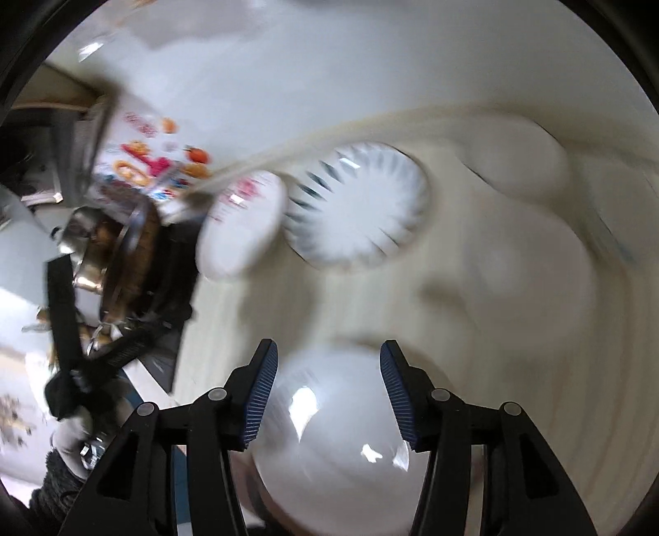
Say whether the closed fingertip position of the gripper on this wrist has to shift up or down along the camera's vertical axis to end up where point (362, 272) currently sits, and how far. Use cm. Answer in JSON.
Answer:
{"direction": "up", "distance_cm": 4.2}

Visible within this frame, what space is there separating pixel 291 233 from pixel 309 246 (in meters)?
0.027

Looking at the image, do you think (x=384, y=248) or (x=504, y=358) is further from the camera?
(x=384, y=248)

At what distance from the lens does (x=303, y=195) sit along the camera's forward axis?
0.336 m

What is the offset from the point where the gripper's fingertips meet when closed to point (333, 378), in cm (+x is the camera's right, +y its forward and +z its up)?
(0.5, 12.2, -6.8)

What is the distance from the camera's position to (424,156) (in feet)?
0.925

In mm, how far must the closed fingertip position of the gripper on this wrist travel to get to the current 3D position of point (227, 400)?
67

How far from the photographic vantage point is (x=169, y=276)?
1.427 ft

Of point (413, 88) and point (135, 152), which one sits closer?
point (413, 88)

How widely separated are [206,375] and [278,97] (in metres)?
0.429

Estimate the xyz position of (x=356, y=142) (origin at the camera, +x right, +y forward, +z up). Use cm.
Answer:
(4.1, 32.0, 19.0)

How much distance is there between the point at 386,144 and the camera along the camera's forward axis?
302 mm

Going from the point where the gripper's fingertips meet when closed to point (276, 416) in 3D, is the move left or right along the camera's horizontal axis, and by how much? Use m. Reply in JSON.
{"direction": "left", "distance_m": 0.055}

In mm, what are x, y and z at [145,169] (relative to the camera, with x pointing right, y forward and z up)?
(-462, 481, 276)

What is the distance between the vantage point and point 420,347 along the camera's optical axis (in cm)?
21.9

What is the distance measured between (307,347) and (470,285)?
0.187m

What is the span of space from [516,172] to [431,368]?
19.3 cm

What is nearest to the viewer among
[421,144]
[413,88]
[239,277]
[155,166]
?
[413,88]

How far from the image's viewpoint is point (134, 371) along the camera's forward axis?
0.544 meters

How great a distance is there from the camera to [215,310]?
39.5 centimetres

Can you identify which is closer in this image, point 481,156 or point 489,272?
point 481,156

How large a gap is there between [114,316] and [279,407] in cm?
38.0

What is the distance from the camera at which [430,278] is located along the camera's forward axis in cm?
23.6

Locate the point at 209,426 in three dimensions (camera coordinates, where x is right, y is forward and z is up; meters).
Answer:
(-0.033, 0.058, -0.042)

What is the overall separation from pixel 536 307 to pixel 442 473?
207 millimetres

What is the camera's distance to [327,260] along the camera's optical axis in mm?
307

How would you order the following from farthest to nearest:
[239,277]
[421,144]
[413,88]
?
[239,277] → [421,144] → [413,88]
